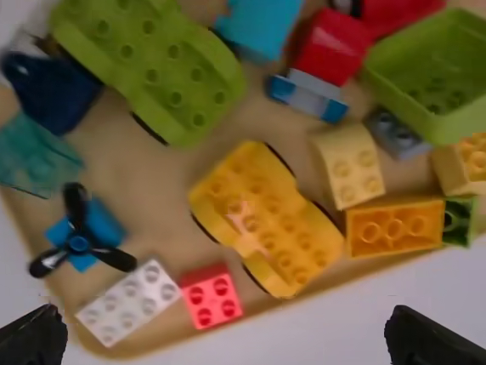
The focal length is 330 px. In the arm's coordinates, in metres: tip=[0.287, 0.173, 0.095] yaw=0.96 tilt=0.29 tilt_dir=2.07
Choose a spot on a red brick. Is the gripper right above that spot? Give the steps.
Red brick: at (212, 297)
Where the gripper would land: (199, 229)
Gap right in the image ~ 0.008 m
Gap up in the image ~ -0.046 m
Image right, in the arm's axes = (cos(yaw), sin(yaw)) = (cos(0.96), sin(0.96)) = (0.574, 0.819)
Image up, in the arm's axes = (-sin(yaw), cos(yaw)) = (-0.819, 0.574)
Move = gap right * image right + gap up * image up = 0.008 * (0.574, 0.819) + (-0.046) * (-0.819, 0.574) = (0.042, -0.020) m
Target = tip + move = (0.287, 0.173) + (0.042, -0.020) = (0.329, 0.153) m
Length of the move = sqrt(0.042**2 + (-0.020)**2) = 0.047 m
Lined up (within 0.02 m)? 0.047 >= 0.02, so no
